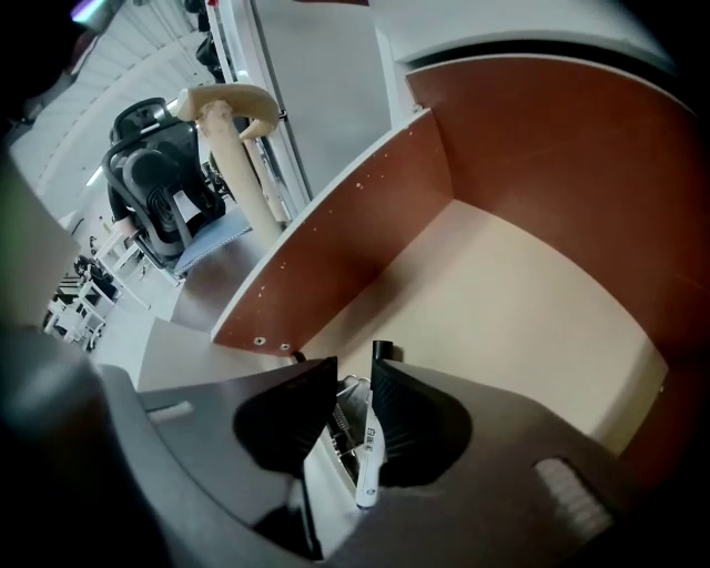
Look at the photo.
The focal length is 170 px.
<question>The surface at (416,162) is how far from the camera (cm)?</question>
<answer>11.0 cm</answer>
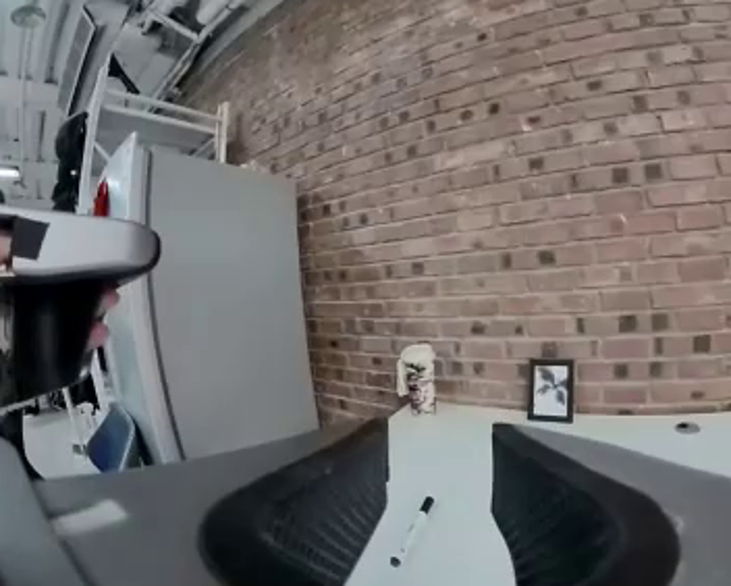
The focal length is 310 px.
<question>The marker seen at (414,535) is how far from the camera (cm)?</question>
<answer>40.7 cm</answer>
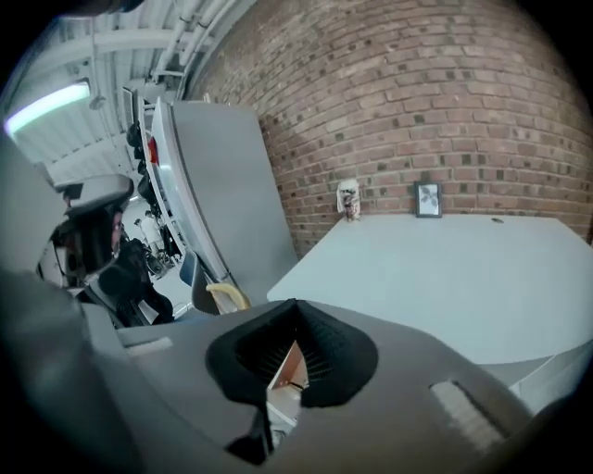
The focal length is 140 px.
<question>The surface at (341,180) is how far from the camera (cm)?</question>
<answer>65.9 cm</answer>
